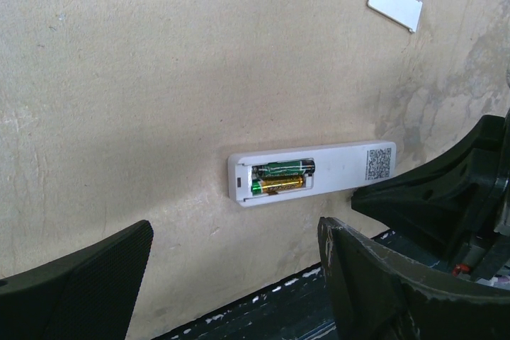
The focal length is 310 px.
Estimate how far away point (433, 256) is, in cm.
22.7
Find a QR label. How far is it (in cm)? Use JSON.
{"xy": [378, 156], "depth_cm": 25.4}
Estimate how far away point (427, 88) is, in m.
0.30
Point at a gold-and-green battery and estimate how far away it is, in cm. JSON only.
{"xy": [265, 185], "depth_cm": 21.3}
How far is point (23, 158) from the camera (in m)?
0.17
